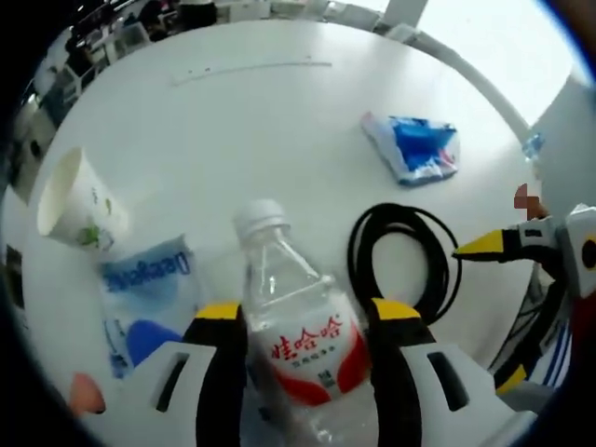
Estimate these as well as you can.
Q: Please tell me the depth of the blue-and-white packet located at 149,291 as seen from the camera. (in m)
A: Around 0.099 m
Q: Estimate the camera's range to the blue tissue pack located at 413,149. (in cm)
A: Around 19.4 cm
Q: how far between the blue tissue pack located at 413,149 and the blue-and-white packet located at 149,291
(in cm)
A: Around 28.5 cm
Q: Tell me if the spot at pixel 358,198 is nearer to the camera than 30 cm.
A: Yes
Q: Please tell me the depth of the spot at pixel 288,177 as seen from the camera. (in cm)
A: Around 17.0 cm
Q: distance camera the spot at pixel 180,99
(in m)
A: Around 0.199 m
